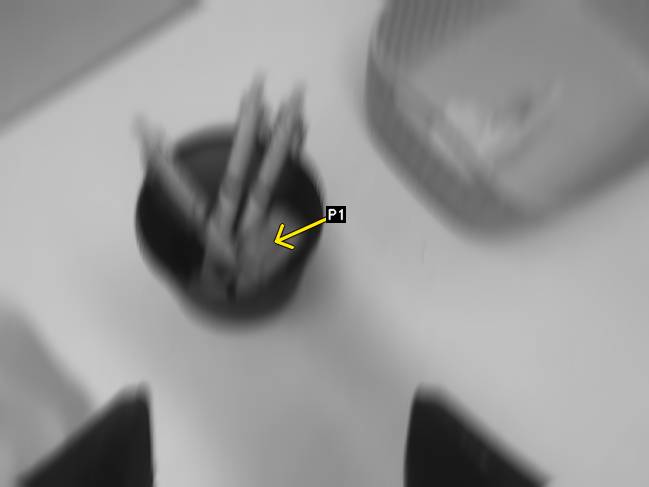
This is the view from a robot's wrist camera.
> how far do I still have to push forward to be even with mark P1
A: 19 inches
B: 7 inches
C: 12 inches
B
